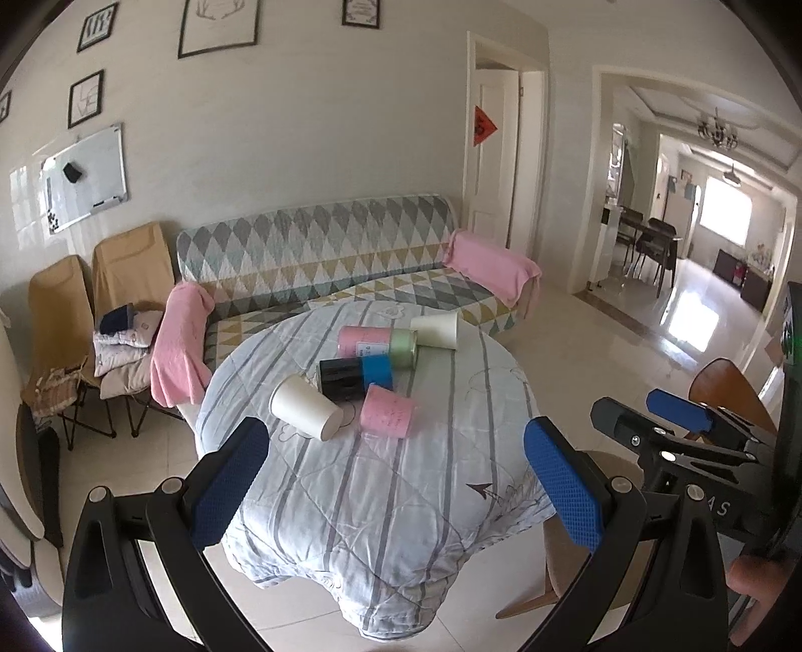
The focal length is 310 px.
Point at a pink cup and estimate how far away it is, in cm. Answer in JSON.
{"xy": [385, 411], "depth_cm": 38.7}
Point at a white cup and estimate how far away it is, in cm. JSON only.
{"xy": [296, 401], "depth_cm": 39.0}
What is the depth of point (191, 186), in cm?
118.2
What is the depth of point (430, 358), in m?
0.56
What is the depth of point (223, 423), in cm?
41.3
